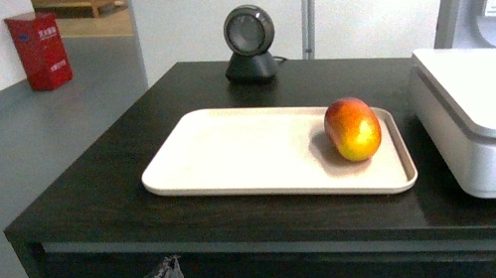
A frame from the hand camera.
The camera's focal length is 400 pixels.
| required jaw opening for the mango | 5.9 centimetres |
